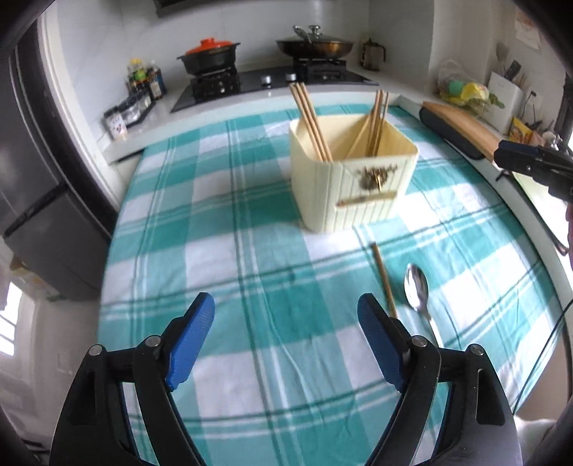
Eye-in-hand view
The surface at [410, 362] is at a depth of 2.5 inches.
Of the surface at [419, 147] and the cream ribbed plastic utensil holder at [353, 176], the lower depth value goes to the cream ribbed plastic utensil holder at [353, 176].
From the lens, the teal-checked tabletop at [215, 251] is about 12.5 inches away.
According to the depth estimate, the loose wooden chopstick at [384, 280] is 10.7 inches from the camera.
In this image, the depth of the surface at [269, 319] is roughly 10.0 inches.
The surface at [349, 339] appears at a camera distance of 9.2 inches.
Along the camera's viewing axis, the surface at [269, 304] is 10.5 inches out.
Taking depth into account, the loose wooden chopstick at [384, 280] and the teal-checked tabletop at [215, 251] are 9.6 inches apart.
